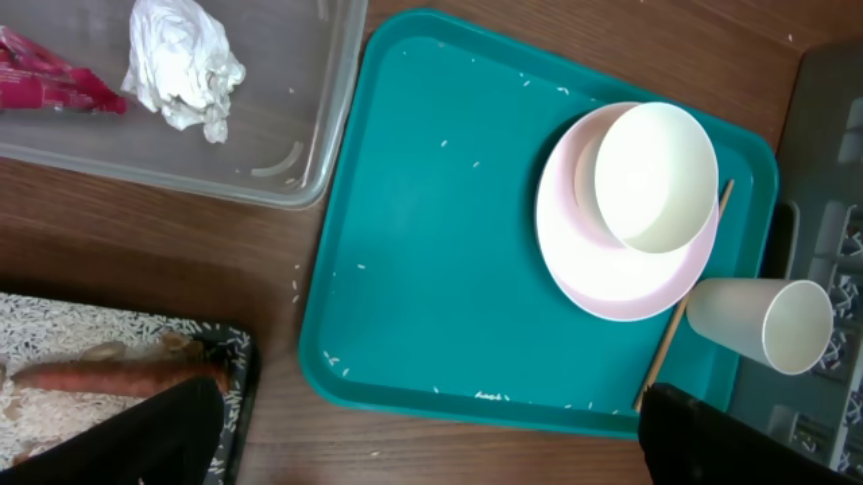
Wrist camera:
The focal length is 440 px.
Q: i need the depth for the tipped cup at 762,324
A: 33.5cm
Q: Tell me how wide the tipped cup at 762,324 is.
A: 6.7cm
